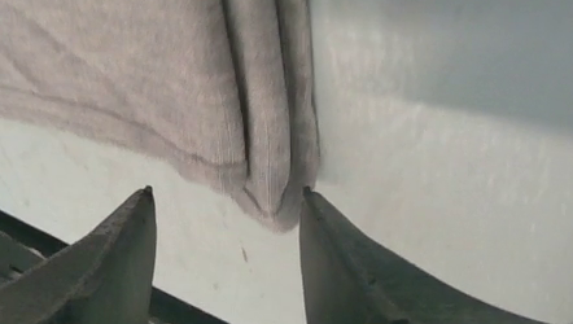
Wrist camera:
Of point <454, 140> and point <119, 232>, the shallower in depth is point <119, 232>.
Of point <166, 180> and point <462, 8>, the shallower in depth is point <462, 8>.
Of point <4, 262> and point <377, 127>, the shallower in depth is point <377, 127>.
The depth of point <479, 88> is 6 inches.
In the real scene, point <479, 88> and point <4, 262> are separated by 17 inches, point to point.
